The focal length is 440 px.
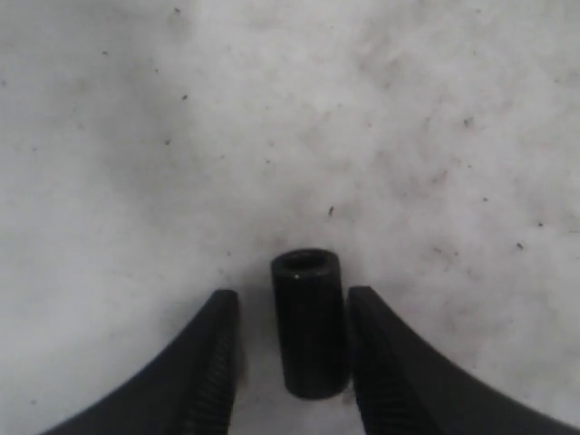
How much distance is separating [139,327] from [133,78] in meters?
0.065

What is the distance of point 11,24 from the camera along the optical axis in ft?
0.334

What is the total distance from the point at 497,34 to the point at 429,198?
1.74 inches

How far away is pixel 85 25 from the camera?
104 mm

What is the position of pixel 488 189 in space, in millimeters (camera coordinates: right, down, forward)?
(53, -2, 121)

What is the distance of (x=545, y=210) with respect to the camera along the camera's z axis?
0.124 metres

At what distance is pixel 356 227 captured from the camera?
0.120 m

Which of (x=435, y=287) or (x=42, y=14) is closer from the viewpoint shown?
(x=42, y=14)

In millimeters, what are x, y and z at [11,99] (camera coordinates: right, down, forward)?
(-66, -23, 105)

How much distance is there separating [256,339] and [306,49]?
3.08 inches

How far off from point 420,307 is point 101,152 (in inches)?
3.73

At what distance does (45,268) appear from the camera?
0.114 meters

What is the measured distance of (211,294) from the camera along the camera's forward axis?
0.393ft

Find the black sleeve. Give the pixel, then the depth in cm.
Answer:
[309, 322], 10.9 cm

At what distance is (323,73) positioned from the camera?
0.111m

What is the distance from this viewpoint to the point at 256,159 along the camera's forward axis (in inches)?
4.47

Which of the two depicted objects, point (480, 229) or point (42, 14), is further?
point (480, 229)
